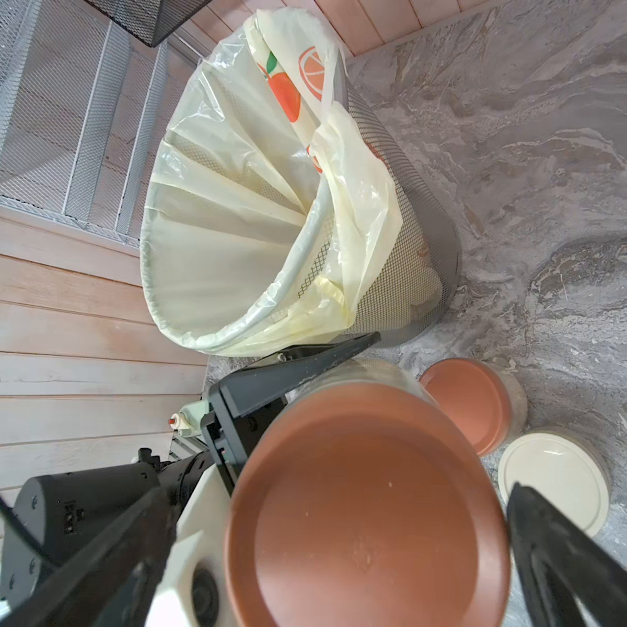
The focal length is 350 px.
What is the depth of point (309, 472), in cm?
9.2
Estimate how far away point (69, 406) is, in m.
0.629
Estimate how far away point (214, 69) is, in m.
0.333
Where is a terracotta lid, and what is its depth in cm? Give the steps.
Position in the image: (366, 536)
Edges: (232, 504), (499, 504)
Apparent size = 499 - 232 = 267 px
Actual size ≈ 6.9 cm
Distance = focal length · actual size / apparent size = 350 · 6.9 / 267 = 9.0 cm
